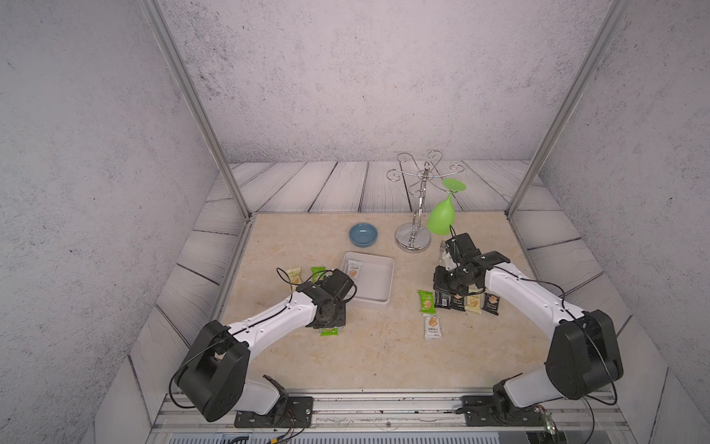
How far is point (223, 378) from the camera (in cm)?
41.8
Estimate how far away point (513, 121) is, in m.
0.966
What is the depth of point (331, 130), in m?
0.988
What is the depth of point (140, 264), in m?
0.677
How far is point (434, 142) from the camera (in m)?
1.021
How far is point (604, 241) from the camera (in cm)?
79.3
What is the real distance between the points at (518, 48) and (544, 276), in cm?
78.9
